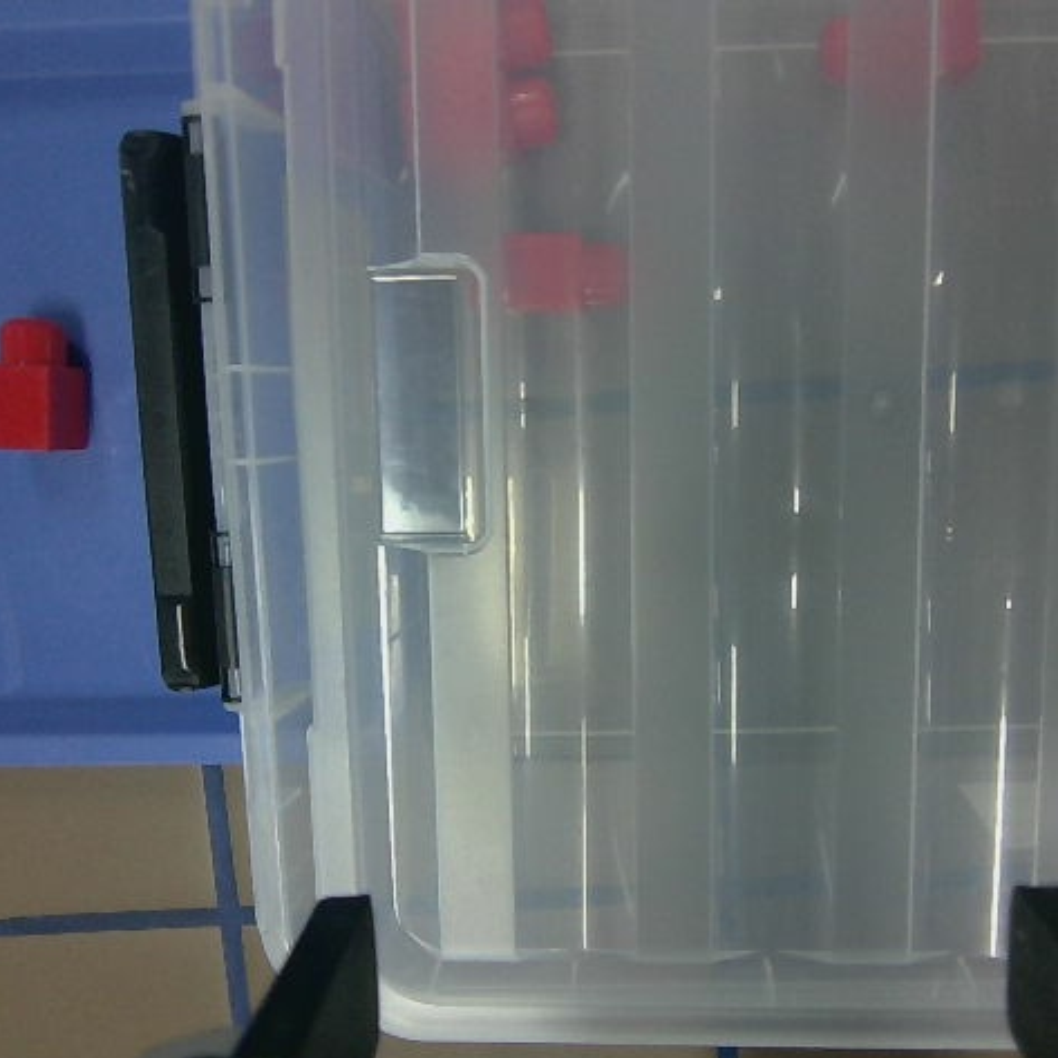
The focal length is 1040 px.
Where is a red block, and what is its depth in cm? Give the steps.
Position in the image: (30, 390)
Endpoints: (34, 318), (34, 450)
Size in the image = 450 - 318 = 132 px
Actual size ~ 5.9 cm
Distance = focal length * actual size / size in the image = 1040 * 5.9 / 132 = 46.5 cm
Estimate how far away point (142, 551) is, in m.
0.487
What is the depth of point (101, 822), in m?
0.505
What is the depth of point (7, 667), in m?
0.496
